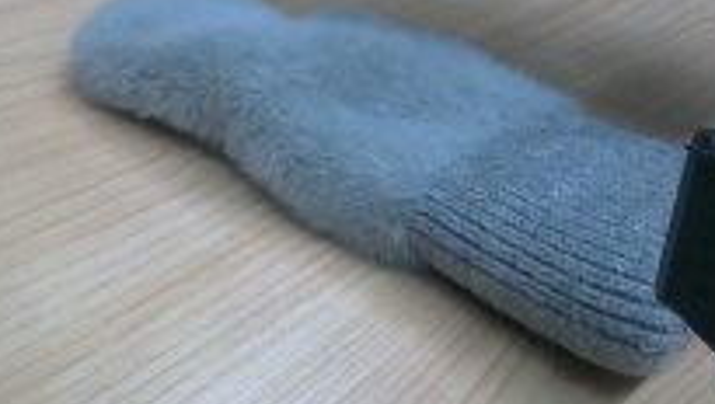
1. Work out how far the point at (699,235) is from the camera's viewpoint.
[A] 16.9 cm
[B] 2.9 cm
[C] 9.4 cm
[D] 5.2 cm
[C]
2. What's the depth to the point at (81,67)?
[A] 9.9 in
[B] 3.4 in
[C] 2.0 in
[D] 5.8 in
[A]
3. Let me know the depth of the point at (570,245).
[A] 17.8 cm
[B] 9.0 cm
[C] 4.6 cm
[A]
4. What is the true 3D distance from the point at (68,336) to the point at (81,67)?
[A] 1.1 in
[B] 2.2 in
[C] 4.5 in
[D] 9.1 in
[C]
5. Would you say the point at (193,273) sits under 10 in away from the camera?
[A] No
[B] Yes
[B]
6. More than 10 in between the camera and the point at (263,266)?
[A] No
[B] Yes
[A]
